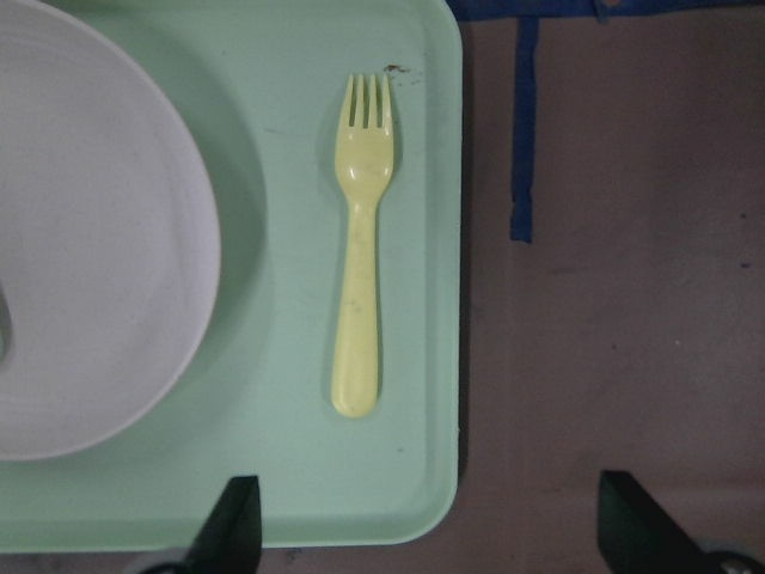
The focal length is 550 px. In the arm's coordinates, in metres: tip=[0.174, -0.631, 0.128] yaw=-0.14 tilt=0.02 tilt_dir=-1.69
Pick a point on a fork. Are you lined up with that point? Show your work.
Fork: pixel (365, 134)
Going straight down, the gripper lands at: (409, 372)
Offset right in the picture ≈ -0.020 m
Offset up in the picture ≈ 0.117 m
Picture right, in the arm's axes = (cos(yaw), sin(yaw)) = (cos(-0.14), sin(-0.14)) = (0.990, -0.140)
Picture up, in the arm's axes = (-sin(yaw), cos(yaw)) = (0.140, 0.990)
Move = offset right × picture right + offset up × picture up = -0.020 × (0.990, -0.140) + 0.117 × (0.140, 0.990) = (-0.003, 0.119) m
Goal = tip + move = (0.174, -0.631) + (-0.003, 0.119) = (0.171, -0.512) m
Distance to move = √((-0.003)² + 0.119²) = 0.119 m
Lined up (within 0.02 m)? 0.119 ≥ 0.02, so no
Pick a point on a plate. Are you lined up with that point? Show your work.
Plate: pixel (110, 244)
Going straight down, the gripper lands at: (409, 372)
Offset right in the picture ≈ -0.145 m
Offset up in the picture ≈ 0.067 m
Picture right, in the arm's axes = (cos(yaw), sin(yaw)) = (cos(-0.14), sin(-0.14)) = (0.990, -0.140)
Picture up, in the arm's axes = (-sin(yaw), cos(yaw)) = (0.140, 0.990)
Move = offset right × picture right + offset up × picture up = -0.145 × (0.990, -0.140) + 0.067 × (0.140, 0.990) = (-0.134, 0.087) m
Goal = tip + move = (0.174, -0.631) + (-0.134, 0.087) = (0.040, -0.544) m
Distance to move = √((-0.134)² + 0.087²) = 0.160 m
Lined up (within 0.02 m)? 0.160 ≥ 0.02, so no
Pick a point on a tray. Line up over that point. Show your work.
Tray: pixel (254, 71)
Going straight down, the gripper lands at: (409, 372)
Offset right in the picture ≈ -0.071 m
Offset up in the picture ≈ 0.147 m
Picture right, in the arm's axes = (cos(yaw), sin(yaw)) = (cos(-0.14), sin(-0.14)) = (0.990, -0.140)
Picture up, in the arm's axes = (-sin(yaw), cos(yaw)) = (0.140, 0.990)
Move = offset right × picture right + offset up × picture up = -0.071 × (0.990, -0.140) + 0.147 × (0.140, 0.990) = (-0.050, 0.155) m
Goal = tip + move = (0.174, -0.631) + (-0.050, 0.155) = (0.124, -0.476) m
Distance to move = √((-0.050)² + 0.155²) = 0.163 m
Already lined up (within 0.02 m)? 0.163 ≥ 0.02, so no
